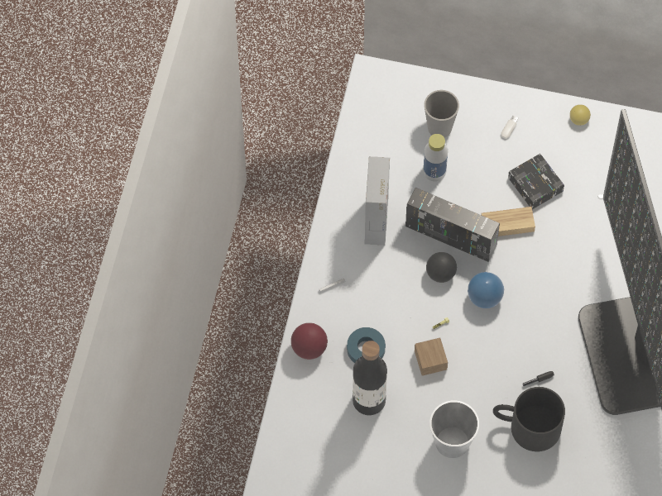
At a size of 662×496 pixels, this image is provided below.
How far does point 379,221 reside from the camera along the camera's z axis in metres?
4.665

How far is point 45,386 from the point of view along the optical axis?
5.338 m

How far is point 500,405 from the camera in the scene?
453.8cm

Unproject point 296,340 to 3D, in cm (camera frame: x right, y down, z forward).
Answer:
(-6.2, 16.6, 460.9)

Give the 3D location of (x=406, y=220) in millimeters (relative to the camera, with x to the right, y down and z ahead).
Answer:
(140, -51, 4746)

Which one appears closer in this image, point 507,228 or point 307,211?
point 507,228

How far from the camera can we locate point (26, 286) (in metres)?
5.438

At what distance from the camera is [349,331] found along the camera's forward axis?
467.9 centimetres

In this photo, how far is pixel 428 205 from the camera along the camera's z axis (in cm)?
468.5

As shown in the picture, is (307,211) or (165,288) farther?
(307,211)

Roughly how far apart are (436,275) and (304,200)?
0.894 meters

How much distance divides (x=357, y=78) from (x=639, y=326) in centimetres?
76.9

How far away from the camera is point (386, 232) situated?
187.22 inches

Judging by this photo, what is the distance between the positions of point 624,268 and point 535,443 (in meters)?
0.354

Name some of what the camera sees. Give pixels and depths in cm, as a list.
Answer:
- ball (309,341): 460.1 cm
- USB stick (509,127): 485.1 cm

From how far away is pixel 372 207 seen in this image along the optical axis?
461.5cm

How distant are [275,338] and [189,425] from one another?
0.264m

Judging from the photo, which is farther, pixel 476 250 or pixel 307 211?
pixel 307 211
